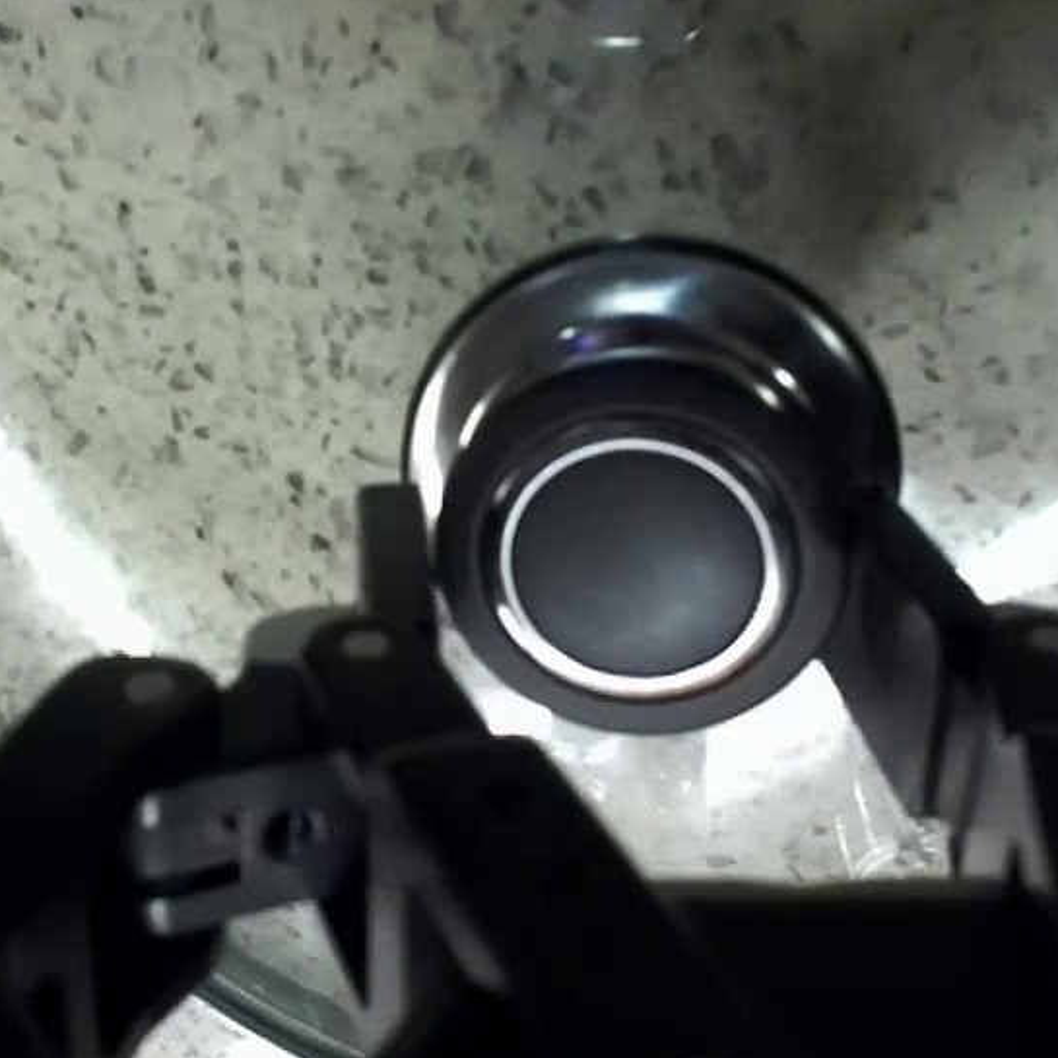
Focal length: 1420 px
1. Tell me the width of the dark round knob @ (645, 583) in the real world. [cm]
The dark round knob @ (645, 583): about 3.1 centimeters.
